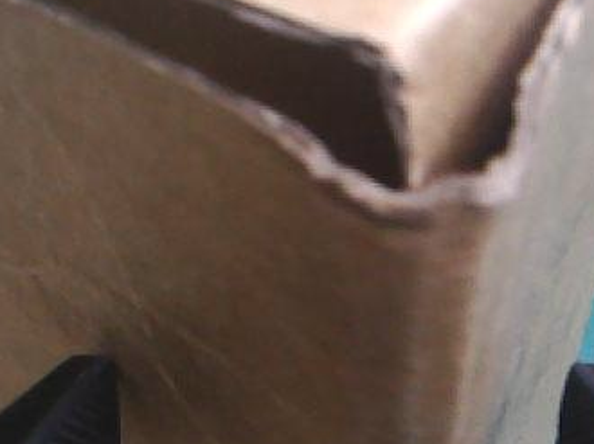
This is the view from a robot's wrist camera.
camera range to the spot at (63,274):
119 millimeters
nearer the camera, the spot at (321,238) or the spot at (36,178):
The spot at (321,238)
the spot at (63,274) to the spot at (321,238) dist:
50 millimeters
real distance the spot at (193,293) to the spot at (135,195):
13 millimeters
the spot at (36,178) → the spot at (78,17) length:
29 millimeters
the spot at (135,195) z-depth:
97 millimeters
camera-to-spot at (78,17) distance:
87 millimeters
